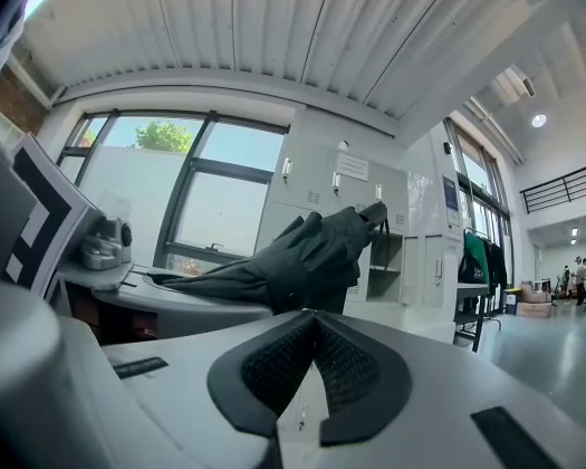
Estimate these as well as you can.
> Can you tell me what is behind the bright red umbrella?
The umbrella is dark, not bright red, and there are pale lockers and a window behind it.
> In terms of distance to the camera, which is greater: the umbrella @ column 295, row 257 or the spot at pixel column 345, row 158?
the spot at pixel column 345, row 158
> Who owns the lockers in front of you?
I can't tell from what I see who owns the lockers.
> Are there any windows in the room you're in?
Yes, there are large ones.
